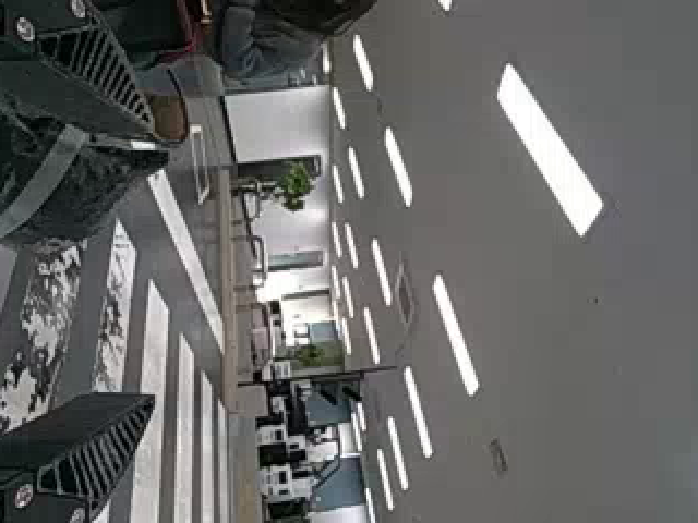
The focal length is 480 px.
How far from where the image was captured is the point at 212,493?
497.3 cm

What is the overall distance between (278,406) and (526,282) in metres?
7.11

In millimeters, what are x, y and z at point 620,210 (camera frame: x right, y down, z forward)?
(1289, -245, 2306)

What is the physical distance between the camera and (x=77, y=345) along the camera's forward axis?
7.770 ft

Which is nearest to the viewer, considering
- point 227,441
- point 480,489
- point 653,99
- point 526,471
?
point 653,99

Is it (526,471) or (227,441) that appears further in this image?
(227,441)

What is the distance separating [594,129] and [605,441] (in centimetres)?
166.3

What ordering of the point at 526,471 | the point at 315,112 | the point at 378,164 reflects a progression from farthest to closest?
1. the point at 315,112
2. the point at 378,164
3. the point at 526,471

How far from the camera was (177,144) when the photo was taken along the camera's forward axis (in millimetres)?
2133

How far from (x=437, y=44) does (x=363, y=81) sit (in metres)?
3.06

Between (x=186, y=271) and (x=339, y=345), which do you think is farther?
(x=339, y=345)

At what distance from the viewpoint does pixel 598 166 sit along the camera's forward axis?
2427mm

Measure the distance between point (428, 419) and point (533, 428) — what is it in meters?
2.86

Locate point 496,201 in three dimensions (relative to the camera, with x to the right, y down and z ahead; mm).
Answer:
(1099, -451, 3607)

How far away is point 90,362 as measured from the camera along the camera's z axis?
249.4cm

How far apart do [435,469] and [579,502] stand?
339.8cm

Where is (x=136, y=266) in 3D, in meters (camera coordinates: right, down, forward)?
(-1.594, 0.041, 3.464)

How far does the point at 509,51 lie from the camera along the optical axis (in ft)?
10.59

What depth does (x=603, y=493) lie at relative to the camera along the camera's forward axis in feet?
8.86

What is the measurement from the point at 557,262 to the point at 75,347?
2.73 m

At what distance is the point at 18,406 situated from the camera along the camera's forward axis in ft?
5.91

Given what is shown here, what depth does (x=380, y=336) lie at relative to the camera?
8409 mm

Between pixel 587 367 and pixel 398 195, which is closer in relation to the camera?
pixel 587 367
